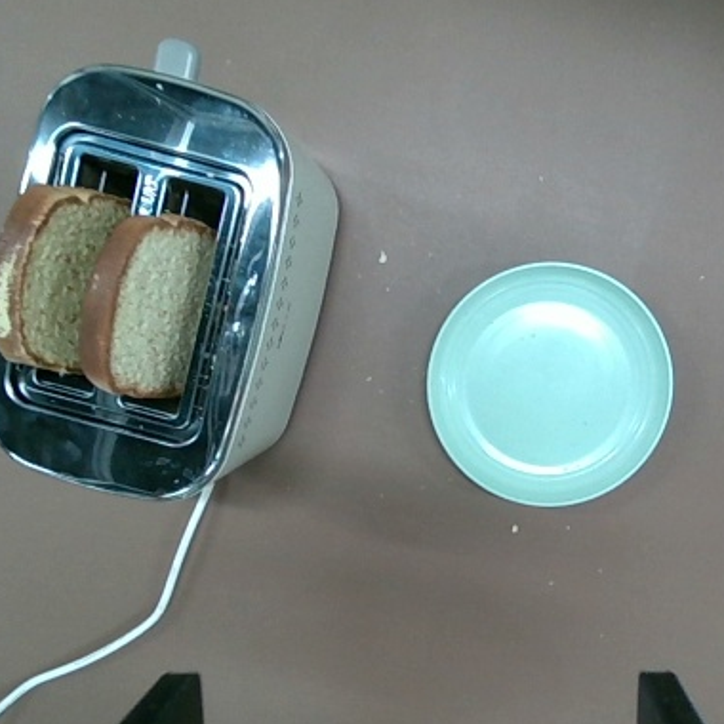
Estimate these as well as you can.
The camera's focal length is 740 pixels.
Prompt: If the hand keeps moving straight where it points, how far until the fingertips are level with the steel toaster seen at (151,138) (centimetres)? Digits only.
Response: 27

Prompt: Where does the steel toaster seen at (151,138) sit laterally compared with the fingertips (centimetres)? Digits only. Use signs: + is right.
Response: -17

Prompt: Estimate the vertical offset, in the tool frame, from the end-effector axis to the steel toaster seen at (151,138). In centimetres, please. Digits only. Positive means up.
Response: 19

